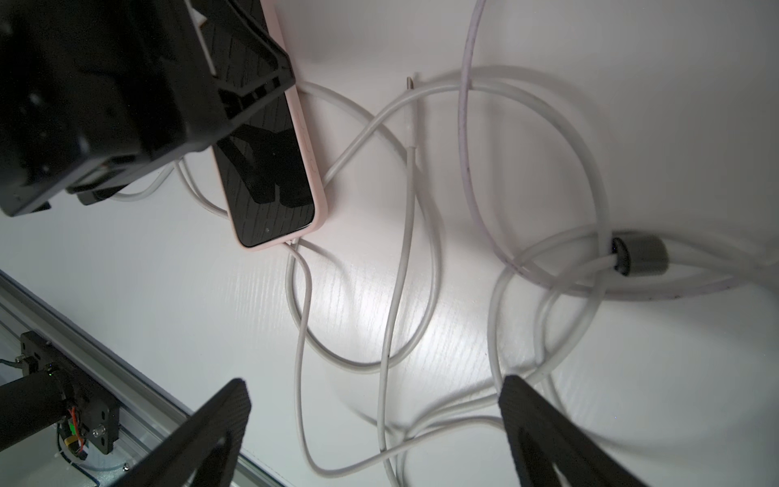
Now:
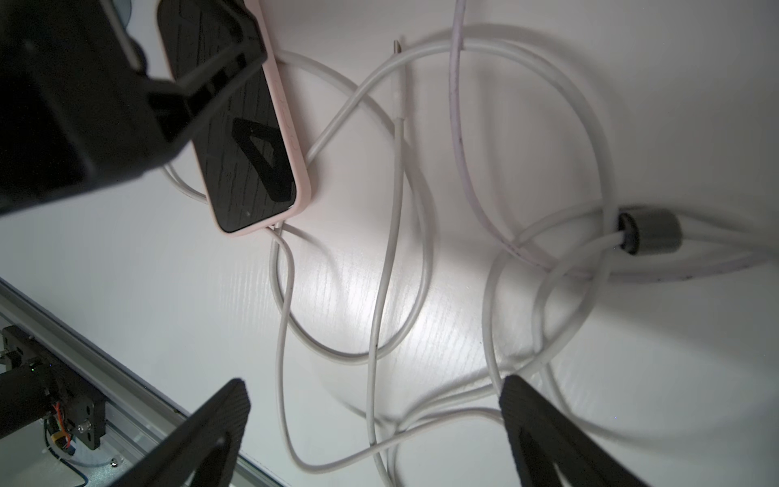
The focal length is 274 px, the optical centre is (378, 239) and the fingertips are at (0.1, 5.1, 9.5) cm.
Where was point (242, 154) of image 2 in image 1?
[262, 174]
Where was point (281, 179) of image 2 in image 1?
[300, 199]
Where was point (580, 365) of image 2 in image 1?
[580, 375]
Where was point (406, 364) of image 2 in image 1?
[415, 374]
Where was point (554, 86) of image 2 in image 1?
[551, 124]
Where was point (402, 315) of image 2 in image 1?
[411, 326]
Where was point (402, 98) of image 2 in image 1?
[414, 128]
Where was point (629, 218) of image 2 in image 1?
[621, 243]
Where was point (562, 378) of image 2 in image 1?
[562, 388]
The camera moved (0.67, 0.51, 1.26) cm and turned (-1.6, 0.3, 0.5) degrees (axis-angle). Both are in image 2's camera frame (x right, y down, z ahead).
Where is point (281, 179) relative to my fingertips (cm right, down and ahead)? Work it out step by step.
In image 1: (300, 199)
Lens distortion: small
Corrected for the turn = (300, 199) rotated by (1.6, -0.3, -0.5) degrees = (298, 192)
Parallax in x = 298 − 281 = 17 px
Pixels from centre = 298 − 378 = -80 px
Depth = (focal length × move right − pixels from centre × move ahead) ÷ parallax = (274 × 0.67 − (-80) × 1.26) ÷ 17 = (183.58 − (-100.8)) ÷ 17 = 284.38 ÷ 17 = 16.7 cm
Right of the camera ≈ -5.9 cm
Down from the camera ≈ -3.4 cm
Offset = (right, down, depth) − fingertips = (-5.9, -3.4, 16.7) − (0.1, 5.1, 9.5) = (-6.0, -8.5, 7.2) cm
If I closed now, would that point be between the fingertips? no
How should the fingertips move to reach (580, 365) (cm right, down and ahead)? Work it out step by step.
In image 1: (580, 375)
Lens distortion: small
Corrected for the turn = (580, 375) rotated by (1.6, -0.3, -0.5) degrees = (576, 363)
Parallax in x = 576 − 580 = -4 px, too small to triangulate
Depth ≈ 13.4 cm
Right of the camera ≈ 10.0 cm
Down from the camera ≈ 5.8 cm
Offset = (right, down, depth) − fingertips = (10.0, 5.8, 13.4) − (0.1, 5.1, 9.5) = (9.9, 0.7, 3.9) cm
If I closed now, would that point be between the fingertips? no
